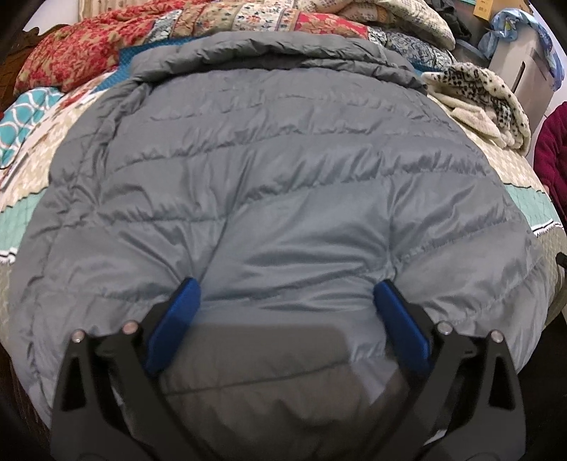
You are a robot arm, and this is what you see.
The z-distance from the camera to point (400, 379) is 6.4 centimeters.
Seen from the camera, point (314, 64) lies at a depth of 24.4 centimeters.
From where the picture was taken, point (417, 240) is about 9.6 centimeters away.
